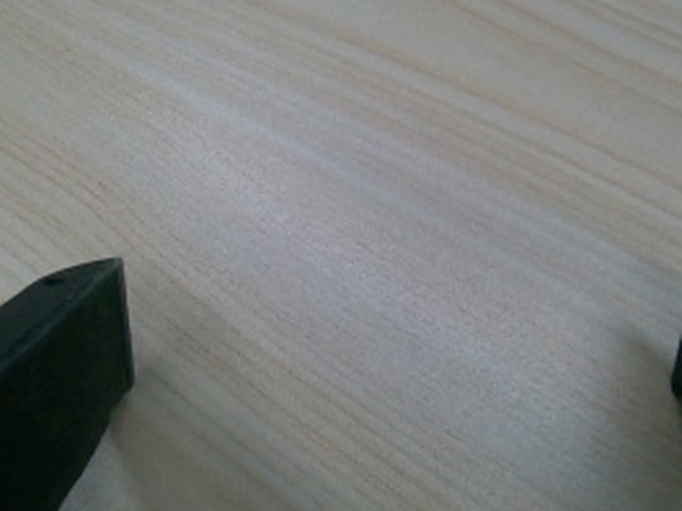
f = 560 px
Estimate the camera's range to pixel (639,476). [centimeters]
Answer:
Around 9.1cm.
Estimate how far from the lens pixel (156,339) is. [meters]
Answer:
Roughly 0.101m from the viewpoint.
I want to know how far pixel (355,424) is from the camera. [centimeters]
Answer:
9.5cm, roughly.
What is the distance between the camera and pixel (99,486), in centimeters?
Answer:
About 9.1cm from the camera.
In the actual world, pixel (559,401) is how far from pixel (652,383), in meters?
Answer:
It comes to 0.017m.
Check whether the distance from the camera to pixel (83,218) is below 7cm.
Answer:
no
